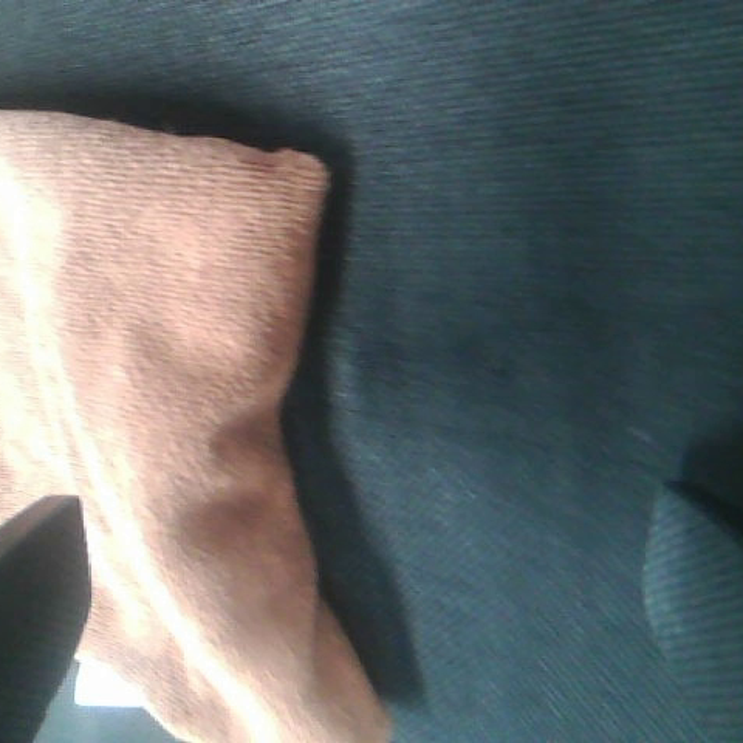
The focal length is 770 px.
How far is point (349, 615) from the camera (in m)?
0.18
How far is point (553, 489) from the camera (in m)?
0.14
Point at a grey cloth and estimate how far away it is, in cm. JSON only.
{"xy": [588, 256], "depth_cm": 12.2}
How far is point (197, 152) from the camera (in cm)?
14.2
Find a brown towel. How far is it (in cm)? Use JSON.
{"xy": [87, 287], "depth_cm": 15.8}
